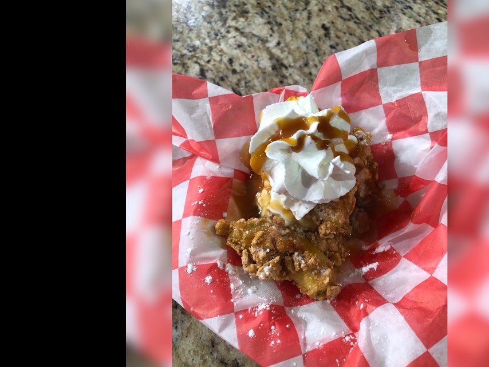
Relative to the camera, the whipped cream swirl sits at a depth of 33.4 centimetres.
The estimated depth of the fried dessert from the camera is 33.7 centimetres.
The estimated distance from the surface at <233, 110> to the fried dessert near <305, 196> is 8.3 centimetres.
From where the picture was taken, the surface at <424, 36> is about 36.2 centimetres away.
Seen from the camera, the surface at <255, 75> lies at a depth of 41.3 centimetres.
